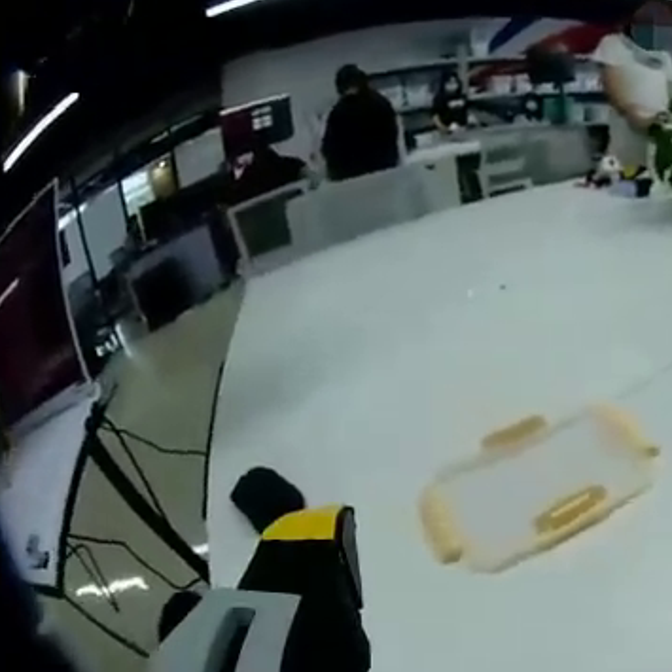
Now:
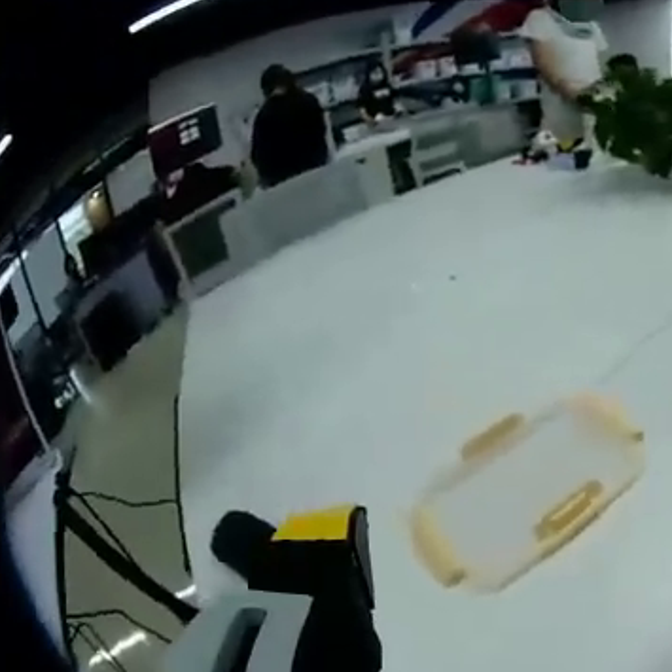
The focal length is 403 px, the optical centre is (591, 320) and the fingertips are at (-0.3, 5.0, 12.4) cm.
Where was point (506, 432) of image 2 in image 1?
[525, 432]
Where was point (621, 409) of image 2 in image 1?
[638, 425]
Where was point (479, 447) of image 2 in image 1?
[499, 441]
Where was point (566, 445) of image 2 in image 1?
[581, 451]
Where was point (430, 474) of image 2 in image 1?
[448, 457]
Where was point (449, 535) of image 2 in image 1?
[453, 516]
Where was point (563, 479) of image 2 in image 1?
[570, 482]
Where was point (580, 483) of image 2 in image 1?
[584, 486]
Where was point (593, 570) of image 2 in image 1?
[584, 569]
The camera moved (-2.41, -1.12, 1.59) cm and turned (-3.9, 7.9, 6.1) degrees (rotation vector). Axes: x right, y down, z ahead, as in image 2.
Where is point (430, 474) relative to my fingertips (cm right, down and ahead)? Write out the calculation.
Match in image 1: (448, 457)
Lens distortion: too large to triangulate
Depth: about 31.0 cm
Right of the camera: about -13.9 cm
Down from the camera: about 13.2 cm
From the fingertips = (right, down, depth) - fingertips = (-13.9, 13.2, 31.0) - (-0.3, 5.0, 12.4) = (-13.6, 8.2, 18.6) cm
Between the fingers? no
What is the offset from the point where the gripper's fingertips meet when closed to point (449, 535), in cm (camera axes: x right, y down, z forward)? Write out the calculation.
Match in image 1: (453, 516)
Lens distortion: too large to triangulate
Depth: about 26.4 cm
Right of the camera: about -10.9 cm
Down from the camera: about 16.5 cm
From the fingertips = (right, down, depth) - fingertips = (-10.9, 16.5, 26.4) - (-0.3, 5.0, 12.4) = (-10.6, 11.5, 14.0) cm
Between the fingers? no
